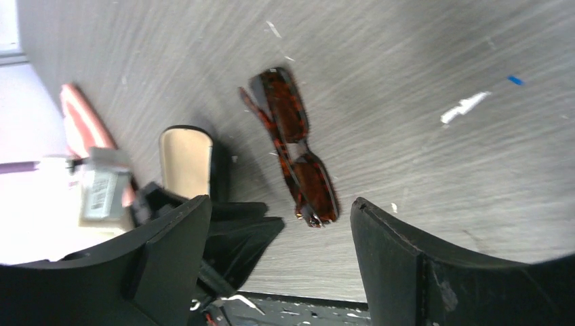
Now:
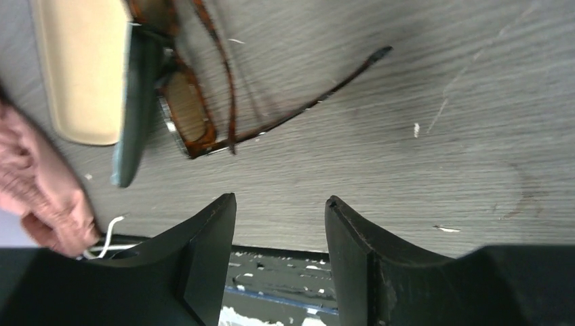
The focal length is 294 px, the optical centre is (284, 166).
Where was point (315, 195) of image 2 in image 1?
[341, 255]
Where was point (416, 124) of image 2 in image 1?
[393, 204]
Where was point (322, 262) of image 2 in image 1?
[358, 310]
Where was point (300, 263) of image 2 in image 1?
[342, 311]
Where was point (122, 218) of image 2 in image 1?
hidden
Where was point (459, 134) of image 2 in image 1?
[422, 210]
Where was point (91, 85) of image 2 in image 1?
[189, 184]
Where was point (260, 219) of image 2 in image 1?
[307, 274]
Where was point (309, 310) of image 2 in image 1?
out of view
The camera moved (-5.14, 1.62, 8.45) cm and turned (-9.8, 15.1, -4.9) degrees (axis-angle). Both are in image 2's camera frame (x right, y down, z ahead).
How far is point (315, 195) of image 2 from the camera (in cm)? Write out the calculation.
In image 1: (341, 255)
Lens distortion: small
Corrected for the turn = (341, 255) rotated by (9.8, -15.1, 4.9) degrees = (257, 202)
Parallax in x = 257 - 315 = -58 px
Pixels from centre = 257 - 284 = -27 px
Depth = (focal length * move right - pixels from centre * move ahead) / parallax = (294 * (-5.14) - (-27) * 8.45) / (-58) = (-1511.16 - (-228.15)) / (-58) = -1283.01 / (-58) = 22.1 cm
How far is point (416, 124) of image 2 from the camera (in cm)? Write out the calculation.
In image 1: (393, 204)
Lens distortion: small
Corrected for the turn = (393, 204) rotated by (9.8, -15.1, 4.9) degrees = (309, 158)
Parallax in x = 309 - 416 = -107 px
Pixels from centre = 309 - 284 = 25 px
Depth = (focal length * move right - pixels from centre * move ahead) / parallax = (294 * (-5.14) - 25 * 8.45) / (-107) = (-1511.16 - 211.25) / (-107) = -1722.41 / (-107) = 16.1 cm
